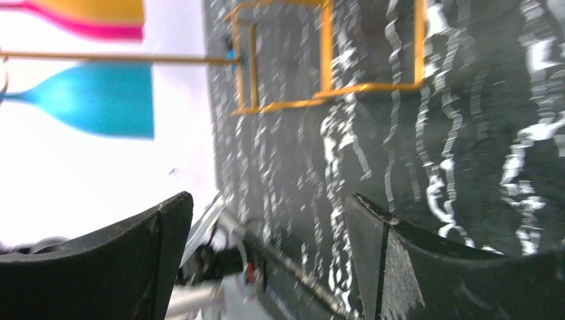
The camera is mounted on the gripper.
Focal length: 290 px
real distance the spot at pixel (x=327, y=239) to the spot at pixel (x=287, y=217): 0.104 metres
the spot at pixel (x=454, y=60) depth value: 0.191 metres
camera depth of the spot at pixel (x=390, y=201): 0.253 metres
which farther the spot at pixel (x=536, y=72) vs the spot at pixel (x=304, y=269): the spot at pixel (x=304, y=269)
